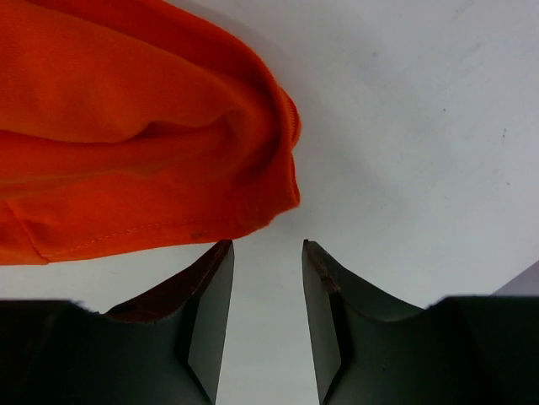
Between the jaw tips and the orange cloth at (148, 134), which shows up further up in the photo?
the orange cloth at (148, 134)
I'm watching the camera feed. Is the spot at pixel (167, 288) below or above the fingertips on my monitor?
below
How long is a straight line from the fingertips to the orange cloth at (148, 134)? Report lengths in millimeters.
68
